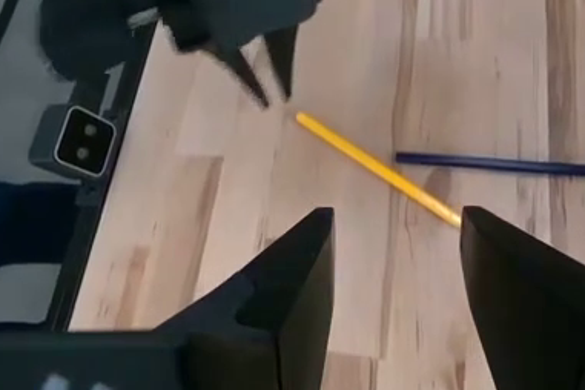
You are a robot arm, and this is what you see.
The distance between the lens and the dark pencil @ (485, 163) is 31 cm.
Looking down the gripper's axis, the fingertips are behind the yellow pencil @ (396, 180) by 19 cm.
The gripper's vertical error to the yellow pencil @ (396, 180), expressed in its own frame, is 8 cm down.
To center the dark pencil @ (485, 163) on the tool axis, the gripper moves 7 cm right and 6 cm down.
